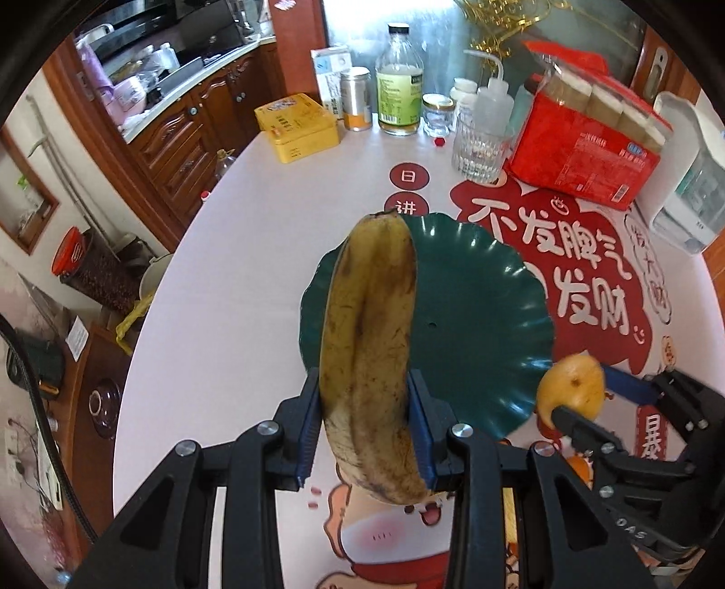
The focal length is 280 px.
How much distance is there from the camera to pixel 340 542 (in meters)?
0.18

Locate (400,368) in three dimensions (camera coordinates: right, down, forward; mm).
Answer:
(15, 23, 102)

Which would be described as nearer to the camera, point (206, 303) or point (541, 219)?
point (206, 303)

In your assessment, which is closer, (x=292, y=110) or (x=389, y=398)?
(x=389, y=398)

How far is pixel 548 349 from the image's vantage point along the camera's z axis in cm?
21.7

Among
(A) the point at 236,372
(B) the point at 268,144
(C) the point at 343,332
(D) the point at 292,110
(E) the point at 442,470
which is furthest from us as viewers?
(B) the point at 268,144

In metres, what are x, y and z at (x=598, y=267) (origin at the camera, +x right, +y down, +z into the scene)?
(0.330, -0.056, 0.280)

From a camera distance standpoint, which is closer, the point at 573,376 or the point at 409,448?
the point at 409,448

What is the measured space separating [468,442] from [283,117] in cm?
49.8

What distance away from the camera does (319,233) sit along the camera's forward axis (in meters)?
0.32

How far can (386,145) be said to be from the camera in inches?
15.46

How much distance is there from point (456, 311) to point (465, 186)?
20.0cm

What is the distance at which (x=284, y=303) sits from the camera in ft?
0.93

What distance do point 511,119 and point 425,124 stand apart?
0.15 m

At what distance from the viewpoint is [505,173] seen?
357 millimetres

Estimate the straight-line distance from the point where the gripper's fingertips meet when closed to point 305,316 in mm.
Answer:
128

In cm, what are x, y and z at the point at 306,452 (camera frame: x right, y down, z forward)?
(-1.7, 4.4, 7.5)

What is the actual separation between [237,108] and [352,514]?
6.009 ft

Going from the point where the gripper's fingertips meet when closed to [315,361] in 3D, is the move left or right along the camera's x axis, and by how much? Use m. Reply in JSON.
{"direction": "left", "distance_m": 0.038}

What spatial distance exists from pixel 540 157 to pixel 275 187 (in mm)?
387

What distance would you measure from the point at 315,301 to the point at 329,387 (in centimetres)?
15.9

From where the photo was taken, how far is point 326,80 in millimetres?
365

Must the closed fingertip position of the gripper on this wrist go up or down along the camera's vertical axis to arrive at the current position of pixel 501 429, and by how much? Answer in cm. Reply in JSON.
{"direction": "down", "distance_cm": 6.6}

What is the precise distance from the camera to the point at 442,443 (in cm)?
7.3

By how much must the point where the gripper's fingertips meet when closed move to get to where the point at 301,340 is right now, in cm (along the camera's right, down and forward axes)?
(-5.1, -0.6, 10.3)

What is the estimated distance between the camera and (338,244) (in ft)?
1.02

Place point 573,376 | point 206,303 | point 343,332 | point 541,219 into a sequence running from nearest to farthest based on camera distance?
1. point 343,332
2. point 573,376
3. point 206,303
4. point 541,219
